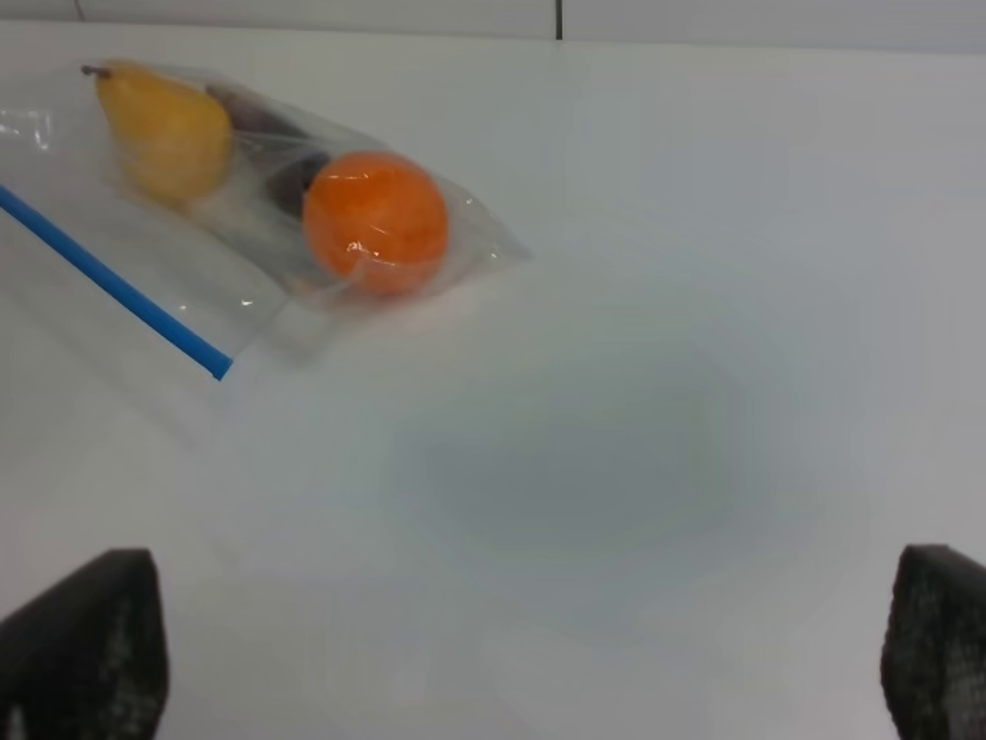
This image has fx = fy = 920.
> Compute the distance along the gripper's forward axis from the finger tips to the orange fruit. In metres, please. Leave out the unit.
0.375
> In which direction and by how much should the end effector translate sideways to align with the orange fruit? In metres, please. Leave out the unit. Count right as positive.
-0.063
